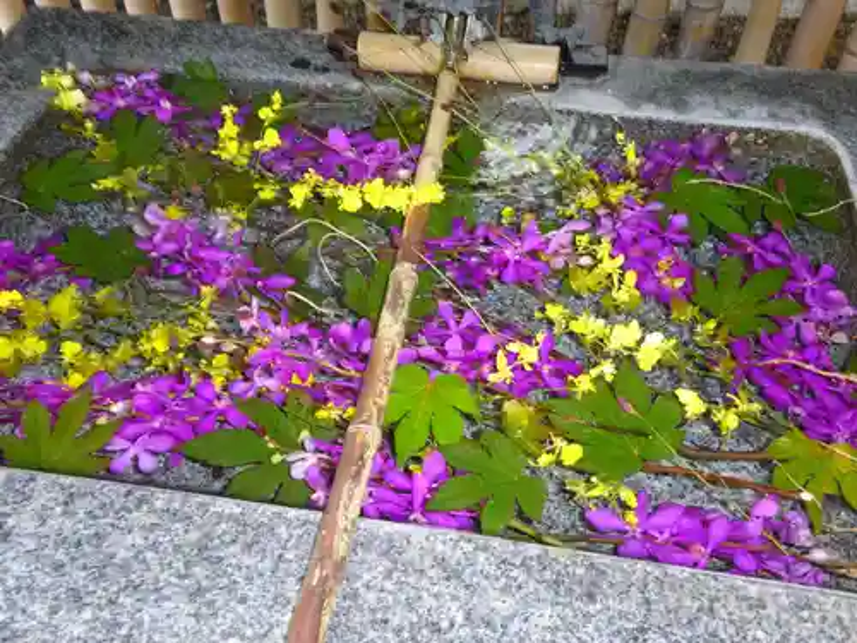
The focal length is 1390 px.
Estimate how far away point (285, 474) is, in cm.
117.5
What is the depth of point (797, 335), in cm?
133.8
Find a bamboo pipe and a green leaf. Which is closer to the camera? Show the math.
Bamboo pipe: at (472, 67), depth ≈ 152.7 cm
Green leaf: at (101, 254), depth ≈ 136.7 cm
Depths: 136.7 < 152.7
Closer: green leaf
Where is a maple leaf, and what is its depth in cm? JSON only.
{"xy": [491, 482], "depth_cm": 115.1}
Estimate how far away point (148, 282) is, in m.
1.390
